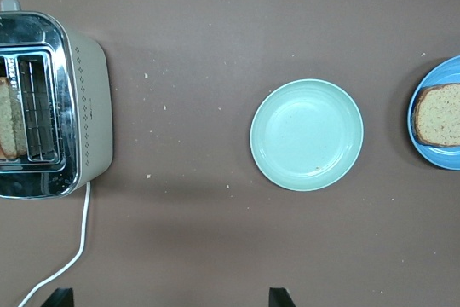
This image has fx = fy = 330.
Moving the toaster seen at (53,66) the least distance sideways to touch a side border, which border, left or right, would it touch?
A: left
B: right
A
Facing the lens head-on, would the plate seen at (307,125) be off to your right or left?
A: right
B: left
B
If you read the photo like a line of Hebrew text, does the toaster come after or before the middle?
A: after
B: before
A
